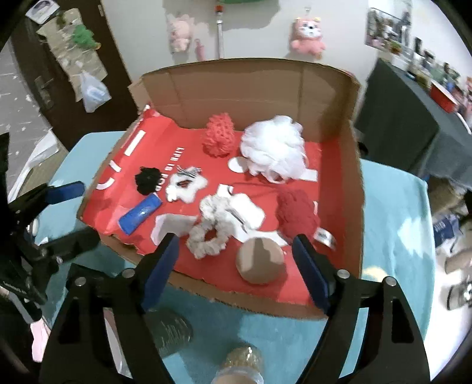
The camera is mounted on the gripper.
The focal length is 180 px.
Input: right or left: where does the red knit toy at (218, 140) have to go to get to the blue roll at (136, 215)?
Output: left
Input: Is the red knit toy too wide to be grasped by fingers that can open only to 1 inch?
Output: Yep.
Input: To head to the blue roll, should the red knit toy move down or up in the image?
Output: down
